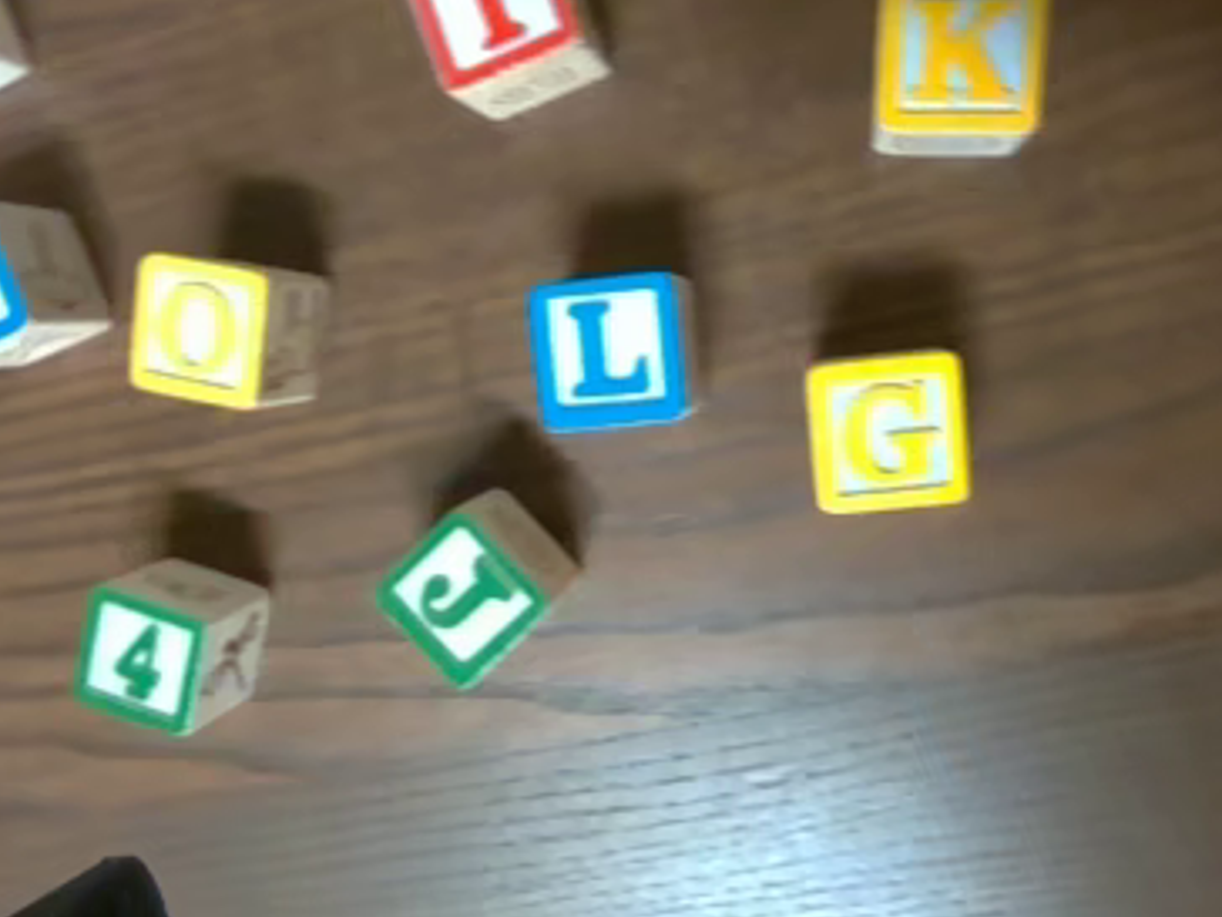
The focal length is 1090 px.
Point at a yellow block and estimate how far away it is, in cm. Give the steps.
Position in the image: (887, 404)
Endpoints: (813, 439), (964, 425)
Apparent span = √((964 - 813)² + (439 - 425)²) = 152 px
Physical span ≈ 3.0 cm
Depth = focal length × physical span / apparent span = 1090 × 3.0 / 152 = 21.5 cm
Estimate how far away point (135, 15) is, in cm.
25.5
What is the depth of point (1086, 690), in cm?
25.1
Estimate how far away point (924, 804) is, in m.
0.262
